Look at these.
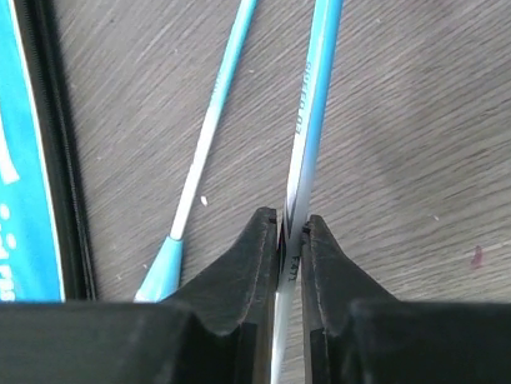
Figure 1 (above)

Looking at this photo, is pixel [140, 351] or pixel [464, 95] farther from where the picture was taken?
pixel [464, 95]
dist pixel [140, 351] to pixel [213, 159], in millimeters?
236
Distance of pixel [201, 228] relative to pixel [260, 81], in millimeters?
98
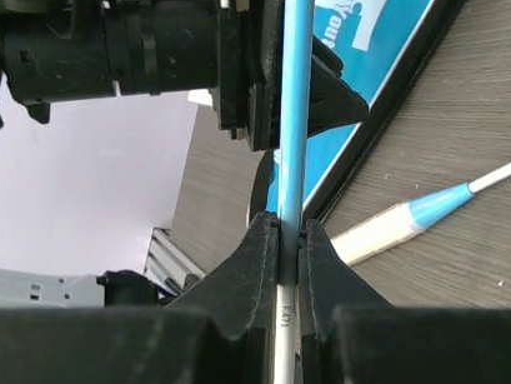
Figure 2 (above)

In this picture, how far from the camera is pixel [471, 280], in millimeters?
296
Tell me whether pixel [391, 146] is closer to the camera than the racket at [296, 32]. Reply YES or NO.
NO.
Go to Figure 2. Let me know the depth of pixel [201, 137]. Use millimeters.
751
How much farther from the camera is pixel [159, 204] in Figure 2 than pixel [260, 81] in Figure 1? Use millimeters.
631
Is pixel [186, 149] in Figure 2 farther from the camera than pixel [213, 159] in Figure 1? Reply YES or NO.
YES.
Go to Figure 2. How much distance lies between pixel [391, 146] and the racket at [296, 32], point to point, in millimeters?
285
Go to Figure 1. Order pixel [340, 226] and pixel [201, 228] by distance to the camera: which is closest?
pixel [340, 226]
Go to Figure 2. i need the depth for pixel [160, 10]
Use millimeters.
256
